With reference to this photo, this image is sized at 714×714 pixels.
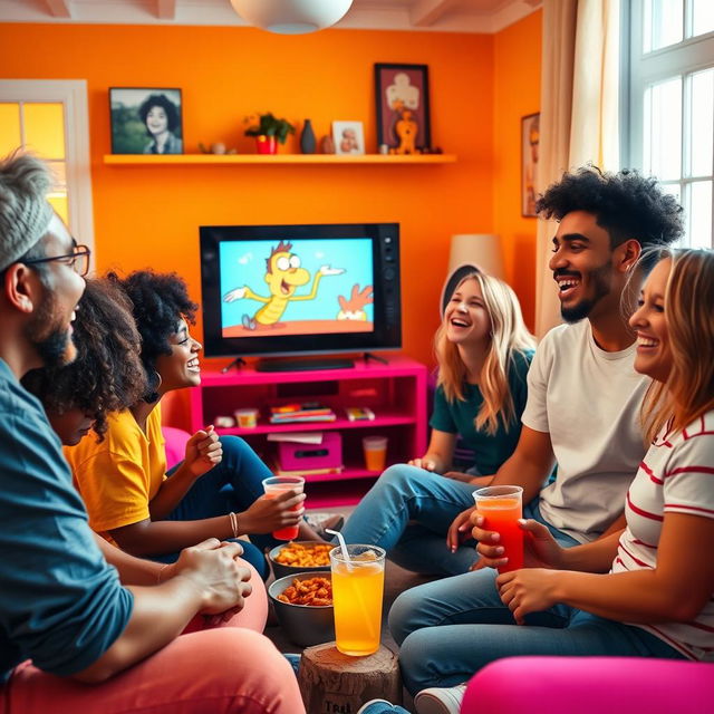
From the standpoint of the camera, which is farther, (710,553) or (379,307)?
(379,307)

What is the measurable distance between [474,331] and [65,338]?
1803 mm

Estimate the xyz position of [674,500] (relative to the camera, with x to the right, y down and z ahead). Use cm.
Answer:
(51, 23, 146)

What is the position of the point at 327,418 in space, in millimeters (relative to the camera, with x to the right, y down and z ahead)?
(-146, 306, 4449)

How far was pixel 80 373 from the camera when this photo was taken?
5.39 ft

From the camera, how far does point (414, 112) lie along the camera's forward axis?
4.94 m

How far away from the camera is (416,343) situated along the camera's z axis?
16.9 ft

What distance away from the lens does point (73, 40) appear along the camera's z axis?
4.60 m

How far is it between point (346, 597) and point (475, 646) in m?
0.33

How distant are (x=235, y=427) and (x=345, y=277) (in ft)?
3.14

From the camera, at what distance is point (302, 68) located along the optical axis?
15.9ft

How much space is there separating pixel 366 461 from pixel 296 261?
108 centimetres

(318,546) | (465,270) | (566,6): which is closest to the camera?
(318,546)

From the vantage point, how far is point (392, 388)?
5.00 metres

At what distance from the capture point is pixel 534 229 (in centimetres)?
464

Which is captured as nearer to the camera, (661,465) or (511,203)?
(661,465)

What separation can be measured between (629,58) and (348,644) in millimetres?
2781

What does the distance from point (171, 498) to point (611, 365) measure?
47.7 inches

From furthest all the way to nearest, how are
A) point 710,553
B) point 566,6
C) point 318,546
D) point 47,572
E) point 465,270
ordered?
point 465,270
point 566,6
point 318,546
point 710,553
point 47,572

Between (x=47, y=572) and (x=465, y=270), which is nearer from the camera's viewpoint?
(x=47, y=572)

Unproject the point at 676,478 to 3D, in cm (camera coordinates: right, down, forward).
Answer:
(52, 20, 147)

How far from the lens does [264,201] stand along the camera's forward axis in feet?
15.9

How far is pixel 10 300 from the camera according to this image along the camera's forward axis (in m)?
1.21
